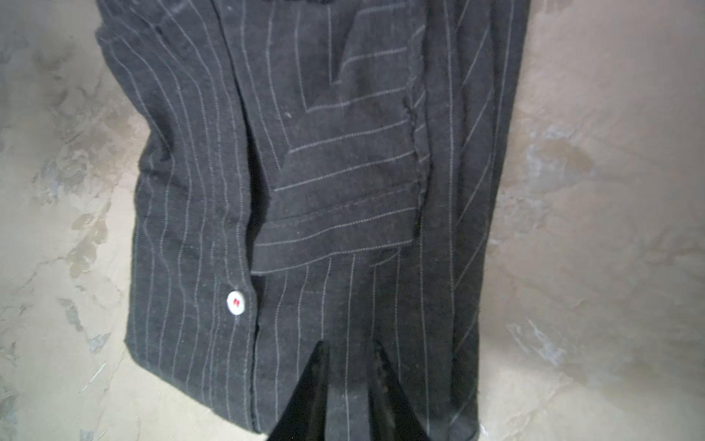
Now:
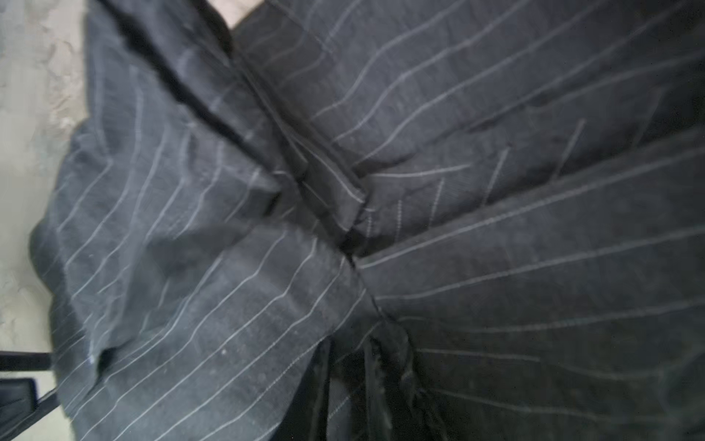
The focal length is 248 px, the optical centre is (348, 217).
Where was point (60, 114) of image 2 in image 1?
[72, 148]
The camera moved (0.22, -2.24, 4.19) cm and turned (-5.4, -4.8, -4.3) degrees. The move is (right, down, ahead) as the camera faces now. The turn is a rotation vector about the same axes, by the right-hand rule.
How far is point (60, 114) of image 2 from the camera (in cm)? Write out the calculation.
Match in image 1: (72, 148)
Lens distortion: small
Corrected for the turn = (72, 148) rotated by (5.4, 4.8, 4.3) degrees = (113, 110)
Parallax in x = 113 − 60 = 53 px
Pixels from centre = 113 − 348 = -235 px
Depth = (focal length × move right − pixels from centre × move ahead) ÷ parallax = (248 × 0.22 − (-235) × 4.19) ÷ 53 = (54.56 − (-984.65)) ÷ 53 = 1039.21 ÷ 53 = 19.6 cm
